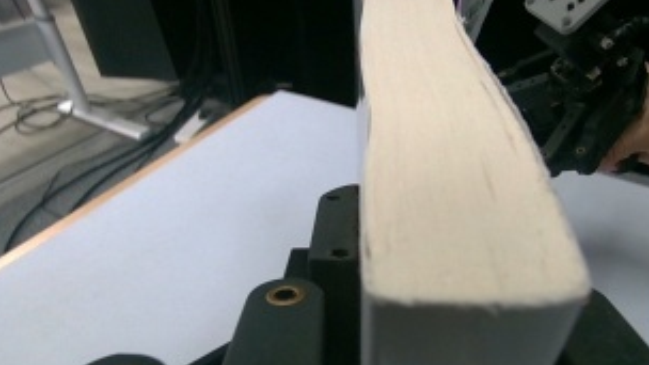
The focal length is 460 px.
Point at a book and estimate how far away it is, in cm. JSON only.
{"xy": [453, 210], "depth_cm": 5.4}
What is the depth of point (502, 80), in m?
0.356
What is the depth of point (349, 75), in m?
1.653
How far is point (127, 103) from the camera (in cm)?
201.8
